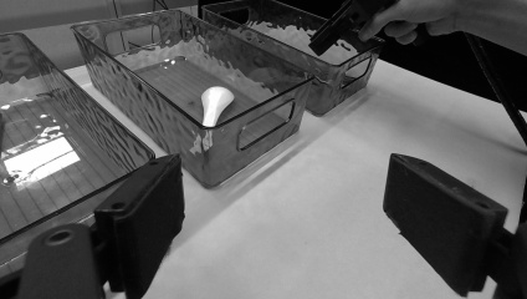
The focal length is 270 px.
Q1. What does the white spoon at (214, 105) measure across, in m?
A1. About 0.033 m

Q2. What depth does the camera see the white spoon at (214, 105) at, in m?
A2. About 0.335 m

